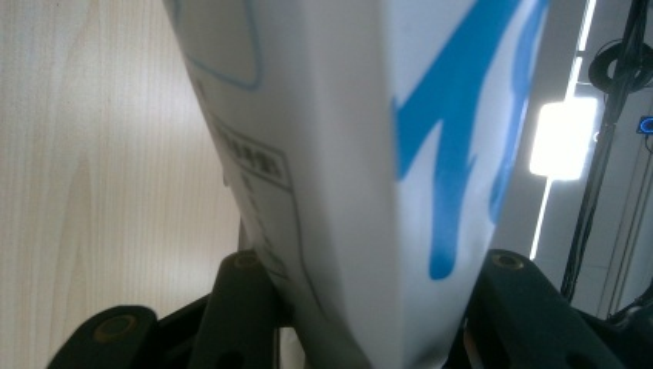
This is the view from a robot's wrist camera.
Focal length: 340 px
Given the surface at <339, 120> and the surface at <53, 254>, return the one farther from the camera. -> The surface at <53, 254> is the farther one.
I'd like to know the distance between the surface at <53, 254> and the surface at <83, 149>. -> Around 5.6 cm.
What's the length of the vector from the surface at <305, 182> to the spot near <347, 154>? -> Roughly 0.8 cm.
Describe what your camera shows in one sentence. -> A blurry white package with blue markings fills the middle of the view between two black gripper fingers, with a pale wood-grain surface on the left and a gray area with a bright light and black cables on the right.
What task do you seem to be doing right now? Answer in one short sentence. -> I seem to be gripping a white and blue package between my fingers.
Say the depth of the surface at <598, 260>. -> Looks like 207.6 cm.
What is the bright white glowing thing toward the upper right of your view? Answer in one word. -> Light
